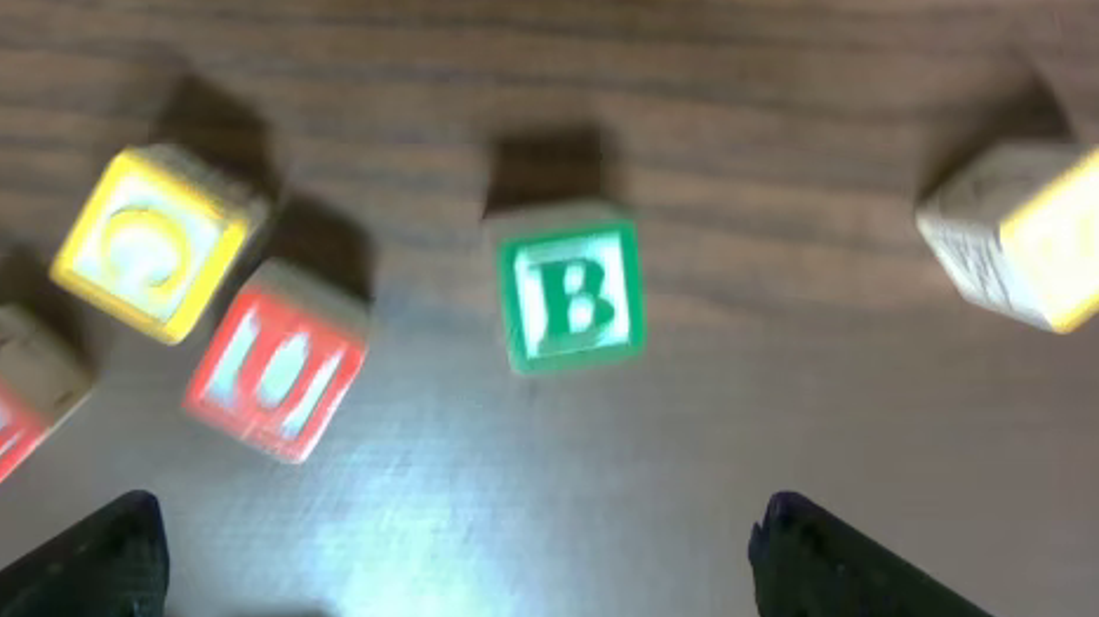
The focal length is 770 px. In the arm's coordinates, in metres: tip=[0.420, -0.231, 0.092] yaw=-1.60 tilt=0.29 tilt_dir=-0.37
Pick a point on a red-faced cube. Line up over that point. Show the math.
Red-faced cube: at (285, 359)
Going straight down, the gripper lands at: (413, 328)
Gap right in the picture ≈ -0.028 m
Gap up in the picture ≈ 0.001 m
Picture right, in the arm's axes = (cos(yaw), sin(yaw)) = (cos(-1.60), sin(-1.60)) = (-0.029, -1.000)
Picture up, in the arm's axes = (-sin(yaw), cos(yaw)) = (1.000, -0.029)
Move = gap right · picture right + gap up · picture up = -0.028 · (-0.029, -1.000) + 0.001 · (1.000, -0.029) = (0.002, 0.028) m
Target = tip + move = (0.420, -0.231) + (0.002, 0.028) = (0.422, -0.203) m
Length of the move = √(0.002² + 0.028²) = 0.028 m
Already lined up (within 0.02 m)? 0.028 ≥ 0.02, so no
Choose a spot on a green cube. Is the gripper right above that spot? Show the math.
Green cube: at (568, 246)
Going straight down, the gripper lands at: (413, 328)
Gap right in the picture ≈ 0.030 m
Gap up in the picture ≈ 0.026 m
Picture right, in the arm's axes = (cos(yaw), sin(yaw)) = (cos(-1.60), sin(-1.60)) = (-0.029, -1.000)
Picture up, in the arm's axes = (-sin(yaw), cos(yaw)) = (1.000, -0.029)
Move = gap right · picture right + gap up · picture up = 0.030 · (-0.029, -1.000) + 0.026 · (1.000, -0.029) = (0.025, -0.031) m
Target = tip + move = (0.420, -0.231) + (0.025, -0.031) = (0.445, -0.262) m
Length of the move = √(0.025² + (-0.031)²) = 0.040 m
Lined up (within 0.02 m)? 0.040 ≥ 0.02, so no
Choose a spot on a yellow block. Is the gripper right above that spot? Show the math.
Yellow block: at (1078, 239)
Going straight down, the gripper lands at: (413, 328)
Gap right in the picture ≈ 0.145 m
Gap up in the picture ≈ 0.026 m
Picture right, in the arm's axes = (cos(yaw), sin(yaw)) = (cos(-1.60), sin(-1.60)) = (-0.029, -1.000)
Picture up, in the arm's axes = (-sin(yaw), cos(yaw)) = (1.000, -0.029)
Move = gap right · picture right + gap up · picture up = 0.145 · (-0.029, -1.000) + 0.026 · (1.000, -0.029) = (0.022, -0.146) m
Target = tip + move = (0.420, -0.231) + (0.022, -0.146) = (0.442, -0.377) m
Length of the move = √(0.022² + (-0.146)²) = 0.148 m
Lined up (within 0.02 m)? 0.148 ≥ 0.02, so no
